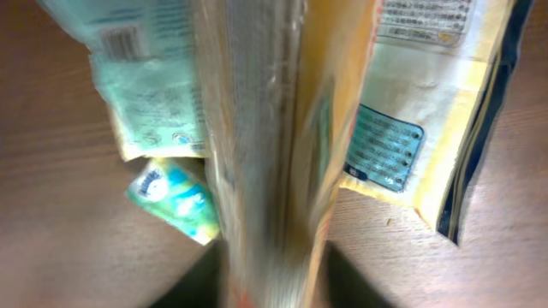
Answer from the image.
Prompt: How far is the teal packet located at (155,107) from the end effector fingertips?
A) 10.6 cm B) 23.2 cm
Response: A

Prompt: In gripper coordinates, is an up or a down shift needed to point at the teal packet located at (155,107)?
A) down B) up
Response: B

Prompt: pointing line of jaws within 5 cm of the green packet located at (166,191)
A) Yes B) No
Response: B

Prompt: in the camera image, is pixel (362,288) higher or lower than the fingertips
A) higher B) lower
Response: B

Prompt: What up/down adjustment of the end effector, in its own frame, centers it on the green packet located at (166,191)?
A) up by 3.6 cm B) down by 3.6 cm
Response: B

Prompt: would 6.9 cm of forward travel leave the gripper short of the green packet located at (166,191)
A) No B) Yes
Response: B

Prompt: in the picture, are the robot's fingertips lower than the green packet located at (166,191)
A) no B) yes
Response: B

